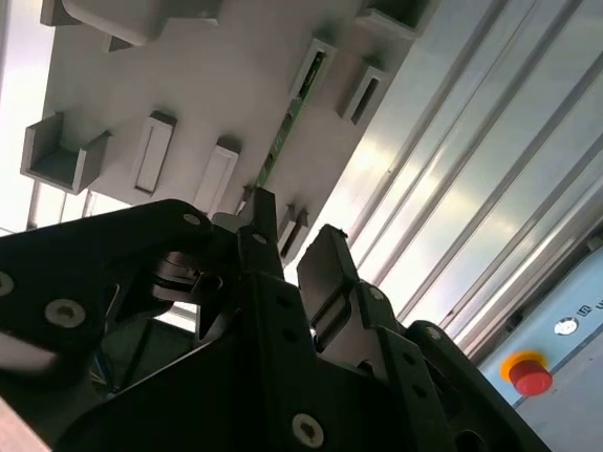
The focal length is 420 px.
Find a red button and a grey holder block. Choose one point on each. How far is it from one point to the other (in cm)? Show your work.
Red button: pixel (532, 380), depth ≈ 32.9 cm
Grey holder block: pixel (68, 170), depth ≈ 27.9 cm
Offset in the image plane ≈ 38.0 cm
Depth offset = 32.9 − 27.9 = 5.0 cm
Total distance = √(offset in the image plane² + depth offset²) = √(38.0² + 5.0²) = 38.3 cm
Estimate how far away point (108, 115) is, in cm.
28.1
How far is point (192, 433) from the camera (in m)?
0.065
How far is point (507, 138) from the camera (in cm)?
28.7
